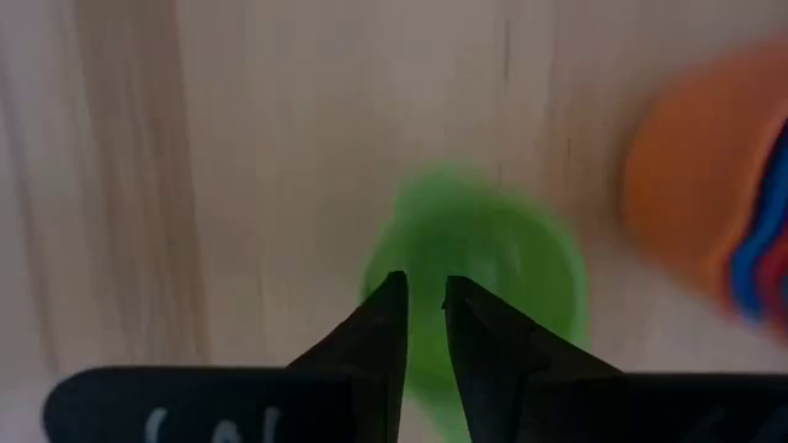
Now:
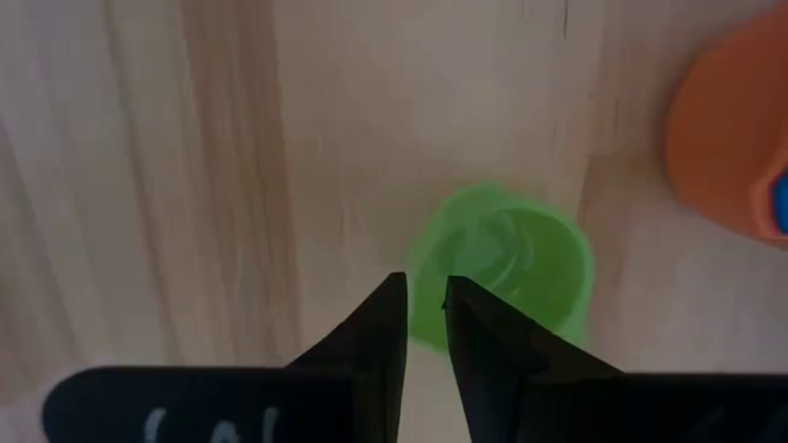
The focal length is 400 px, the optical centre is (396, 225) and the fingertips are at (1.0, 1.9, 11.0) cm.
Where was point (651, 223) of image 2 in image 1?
[612, 282]
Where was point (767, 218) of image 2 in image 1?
[721, 284]
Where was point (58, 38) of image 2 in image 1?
out of view
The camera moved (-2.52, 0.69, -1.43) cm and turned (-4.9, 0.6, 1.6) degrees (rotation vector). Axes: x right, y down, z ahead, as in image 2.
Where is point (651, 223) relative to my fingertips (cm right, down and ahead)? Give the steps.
Same point in image 1: (612, 282)
Lens distortion: small
Without the rotation = (612, 282) rotated by (4.9, -0.6, -1.6) degrees = (606, 241)
Disparity in x = 606 - 651 = -45 px
Pixels from centre = 606 - 396 = 210 px
Depth = (focal length × move right - pixels from centre × move ahead) / disparity = (400 × (-2.52) - 210 × (-1.43)) / (-45) = (-1008 - (-300.3)) / (-45) = -707.7 / (-45) = 15.7 cm
Right of the camera = (x - centre x) × depth / focal length = (651 - 396) × 15.7 / 400 = 10.0 cm
Down from the camera = (y - centre y) × depth / focal length = (223 - 225) × 15.7 / 400 = -0.1 cm
From the fingertips = (right, down, depth) - fingertips = (10.0, -0.1, 15.7) - (1.0, 1.9, 11.0) = (9.0, -2.0, 4.7) cm
Would closing now pinch that exact spot? no
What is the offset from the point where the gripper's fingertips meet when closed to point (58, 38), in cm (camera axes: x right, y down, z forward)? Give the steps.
Same point in image 1: out of view, so can't triangulate
Depth by eye ≈ 11.7 cm
Right of the camera = (x - centre x) × depth / focal length = (58 - 396) × 11.7 / 400 = -9.9 cm
Down from the camera = (y - centre y) × depth / focal length = (38 - 225) × 11.7 / 400 = -5.5 cm
From the fingertips = (right, down, depth) - fingertips = (-9.9, -5.5, 11.7) - (1.0, 1.9, 11.0) = (-10.9, -7.4, 0.7) cm
Would closing now pinch that exact spot? no
